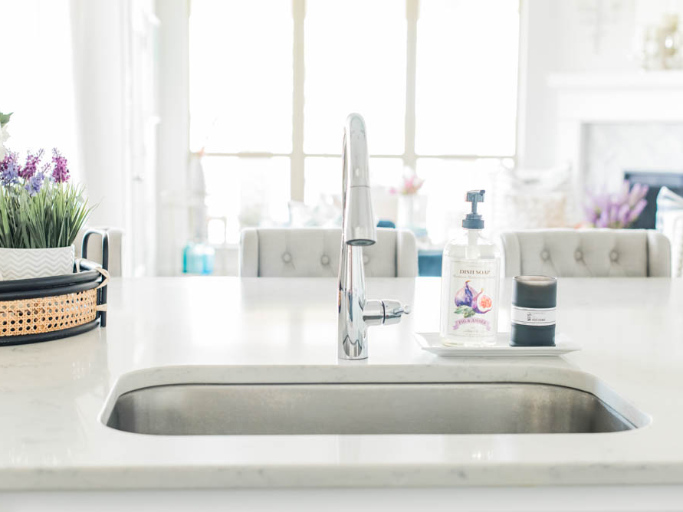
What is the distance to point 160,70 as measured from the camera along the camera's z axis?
6779 mm

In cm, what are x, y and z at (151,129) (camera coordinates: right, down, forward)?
(-149, -99, 646)

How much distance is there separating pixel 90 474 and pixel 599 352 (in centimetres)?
77

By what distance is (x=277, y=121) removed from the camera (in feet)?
22.9

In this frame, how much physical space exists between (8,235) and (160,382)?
0.38m

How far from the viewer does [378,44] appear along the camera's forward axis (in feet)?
22.9

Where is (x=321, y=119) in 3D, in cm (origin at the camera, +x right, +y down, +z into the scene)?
(-17, -116, 700)

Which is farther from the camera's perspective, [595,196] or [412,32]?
[412,32]

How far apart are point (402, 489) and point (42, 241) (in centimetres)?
75

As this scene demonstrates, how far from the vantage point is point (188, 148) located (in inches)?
271

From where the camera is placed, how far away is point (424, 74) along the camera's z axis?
22.9ft

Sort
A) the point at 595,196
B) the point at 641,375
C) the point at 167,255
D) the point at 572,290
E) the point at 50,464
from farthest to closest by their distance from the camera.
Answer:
the point at 167,255 > the point at 595,196 > the point at 572,290 > the point at 641,375 > the point at 50,464

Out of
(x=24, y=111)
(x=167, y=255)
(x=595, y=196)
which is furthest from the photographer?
(x=167, y=255)

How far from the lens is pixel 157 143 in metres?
6.81

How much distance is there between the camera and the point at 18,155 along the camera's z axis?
1224mm

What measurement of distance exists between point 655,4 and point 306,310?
19.6ft

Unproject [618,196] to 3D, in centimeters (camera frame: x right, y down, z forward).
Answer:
(166, -35, 494)

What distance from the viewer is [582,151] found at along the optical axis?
265 inches

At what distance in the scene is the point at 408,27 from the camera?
6976mm

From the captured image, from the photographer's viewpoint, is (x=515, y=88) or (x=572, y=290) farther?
(x=515, y=88)

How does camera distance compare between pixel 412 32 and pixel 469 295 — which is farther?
pixel 412 32

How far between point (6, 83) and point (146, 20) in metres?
2.57

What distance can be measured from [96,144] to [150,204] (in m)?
1.43
